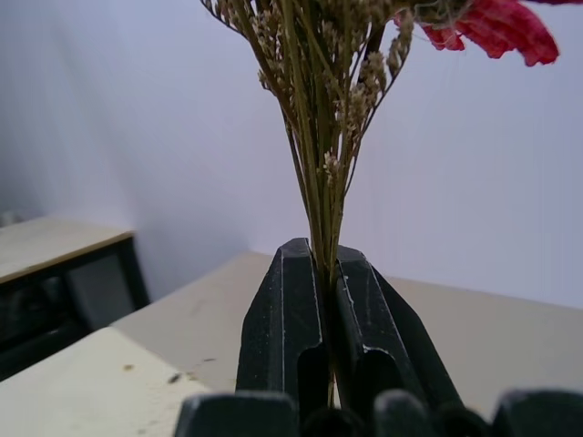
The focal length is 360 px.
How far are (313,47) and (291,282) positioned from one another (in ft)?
0.162

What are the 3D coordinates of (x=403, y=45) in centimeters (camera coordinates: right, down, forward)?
(2.7, -4.0, 8.3)

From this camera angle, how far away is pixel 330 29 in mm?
76

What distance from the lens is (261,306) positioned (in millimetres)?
67

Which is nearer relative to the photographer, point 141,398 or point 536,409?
point 536,409

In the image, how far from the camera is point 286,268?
7.6 cm

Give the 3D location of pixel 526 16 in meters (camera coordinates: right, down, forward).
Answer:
(0.065, -0.055, 0.097)

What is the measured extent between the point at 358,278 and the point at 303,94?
0.041m

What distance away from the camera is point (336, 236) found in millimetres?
80

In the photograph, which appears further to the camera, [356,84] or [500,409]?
[356,84]

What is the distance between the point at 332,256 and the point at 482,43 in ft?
0.259

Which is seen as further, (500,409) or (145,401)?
(145,401)

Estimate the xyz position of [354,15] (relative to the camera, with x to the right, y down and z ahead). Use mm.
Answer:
(14, -42, 74)

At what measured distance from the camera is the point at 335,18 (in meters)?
0.075

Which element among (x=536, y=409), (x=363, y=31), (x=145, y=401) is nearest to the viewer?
(x=536, y=409)

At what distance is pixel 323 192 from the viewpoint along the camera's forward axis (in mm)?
79

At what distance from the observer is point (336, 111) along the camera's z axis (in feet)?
0.259

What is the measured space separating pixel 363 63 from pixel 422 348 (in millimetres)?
59

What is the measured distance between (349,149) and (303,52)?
2.3 cm

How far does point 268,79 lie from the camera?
3.21 inches

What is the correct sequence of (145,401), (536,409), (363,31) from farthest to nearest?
1. (145,401)
2. (363,31)
3. (536,409)

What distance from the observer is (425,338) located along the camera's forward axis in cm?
6.3
